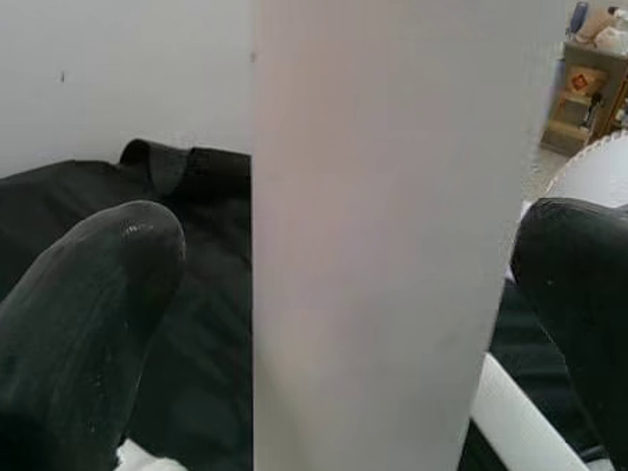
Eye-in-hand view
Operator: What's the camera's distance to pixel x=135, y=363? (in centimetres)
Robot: roughly 7.7 centimetres
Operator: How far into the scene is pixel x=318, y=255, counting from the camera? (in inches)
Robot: roughly 2.8 inches
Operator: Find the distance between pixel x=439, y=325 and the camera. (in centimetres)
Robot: roughly 7.5 centimetres
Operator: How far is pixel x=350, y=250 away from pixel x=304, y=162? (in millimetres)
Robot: roughly 12 millimetres
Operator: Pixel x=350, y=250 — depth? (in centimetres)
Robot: roughly 6.8 centimetres
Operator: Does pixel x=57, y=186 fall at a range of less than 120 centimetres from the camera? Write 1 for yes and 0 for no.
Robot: 1
